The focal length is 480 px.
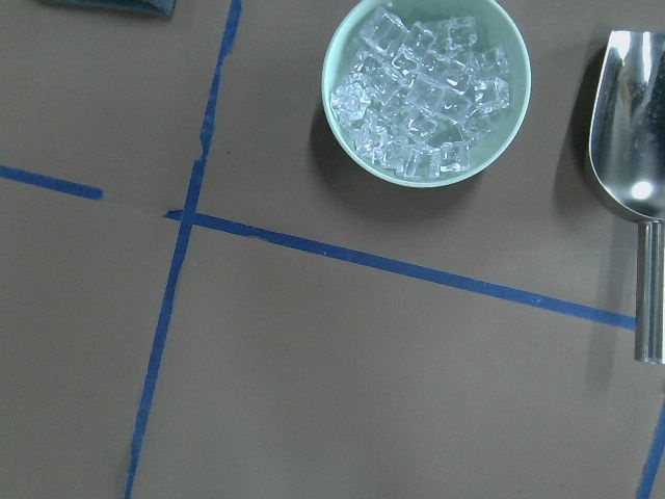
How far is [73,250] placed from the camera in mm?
390

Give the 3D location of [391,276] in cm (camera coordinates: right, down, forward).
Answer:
(4.5, 2.2, 37.8)

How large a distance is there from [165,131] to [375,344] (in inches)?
9.35

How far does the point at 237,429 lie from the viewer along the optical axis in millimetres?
390

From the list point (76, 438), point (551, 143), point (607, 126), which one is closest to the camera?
point (607, 126)

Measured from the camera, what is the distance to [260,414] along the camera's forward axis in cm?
38.9

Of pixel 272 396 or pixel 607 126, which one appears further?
pixel 272 396

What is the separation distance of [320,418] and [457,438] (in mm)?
110

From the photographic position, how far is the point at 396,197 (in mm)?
375

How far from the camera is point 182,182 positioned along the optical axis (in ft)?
1.255

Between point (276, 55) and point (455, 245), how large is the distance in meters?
0.203

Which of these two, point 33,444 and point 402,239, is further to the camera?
point 33,444

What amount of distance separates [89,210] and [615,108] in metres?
0.404

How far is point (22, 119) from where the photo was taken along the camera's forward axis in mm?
387

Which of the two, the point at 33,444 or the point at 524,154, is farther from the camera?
the point at 33,444

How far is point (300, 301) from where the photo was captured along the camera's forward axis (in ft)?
1.255

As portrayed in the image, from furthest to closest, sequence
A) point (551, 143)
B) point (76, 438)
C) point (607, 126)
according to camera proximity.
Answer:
point (76, 438) > point (551, 143) > point (607, 126)

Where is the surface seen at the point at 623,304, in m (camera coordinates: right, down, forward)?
(0.224, 0.043, 0.370)

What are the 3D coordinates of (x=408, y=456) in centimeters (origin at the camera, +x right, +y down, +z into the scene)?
(6.0, 16.7, 38.4)

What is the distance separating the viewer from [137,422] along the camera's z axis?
39.4 centimetres

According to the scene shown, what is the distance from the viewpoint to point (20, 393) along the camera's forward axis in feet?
1.307

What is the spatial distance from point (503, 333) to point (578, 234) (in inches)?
3.74

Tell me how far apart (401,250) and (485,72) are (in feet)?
0.461
